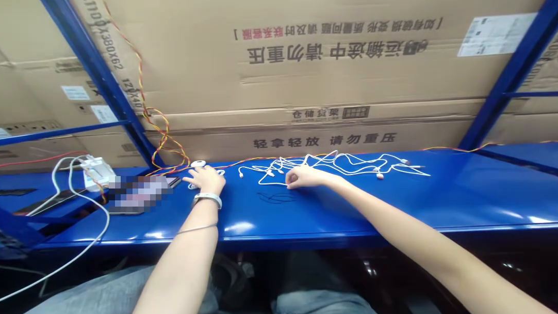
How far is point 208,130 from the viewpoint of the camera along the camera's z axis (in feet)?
1.755

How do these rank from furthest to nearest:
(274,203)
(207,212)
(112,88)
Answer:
(112,88) > (274,203) > (207,212)

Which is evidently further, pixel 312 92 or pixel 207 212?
pixel 312 92

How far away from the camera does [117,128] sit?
1.715 feet

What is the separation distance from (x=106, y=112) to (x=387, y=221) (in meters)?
0.842

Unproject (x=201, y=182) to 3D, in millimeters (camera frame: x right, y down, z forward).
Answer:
(-189, 82, 392)

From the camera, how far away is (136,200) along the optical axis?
0.393 meters

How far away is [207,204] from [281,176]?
0.230 meters

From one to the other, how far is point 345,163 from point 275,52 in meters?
0.449

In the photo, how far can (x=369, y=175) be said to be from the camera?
44.9 centimetres

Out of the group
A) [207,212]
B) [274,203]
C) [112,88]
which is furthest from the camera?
[112,88]

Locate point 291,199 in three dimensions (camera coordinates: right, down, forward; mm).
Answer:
(29, 127, 363)

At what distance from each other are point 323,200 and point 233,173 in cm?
28.9

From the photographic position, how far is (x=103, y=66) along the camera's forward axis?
43.4cm

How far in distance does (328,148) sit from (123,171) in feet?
2.576

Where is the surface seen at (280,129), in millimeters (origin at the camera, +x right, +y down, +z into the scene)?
(3, -119, 537)

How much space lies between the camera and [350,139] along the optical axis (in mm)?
581

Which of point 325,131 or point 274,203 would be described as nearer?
point 274,203

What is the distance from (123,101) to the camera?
0.493 metres

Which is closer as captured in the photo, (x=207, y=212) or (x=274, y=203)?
(x=207, y=212)

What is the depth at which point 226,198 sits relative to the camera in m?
0.400

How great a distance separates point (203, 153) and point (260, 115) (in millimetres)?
298

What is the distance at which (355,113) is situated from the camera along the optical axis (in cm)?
51.6
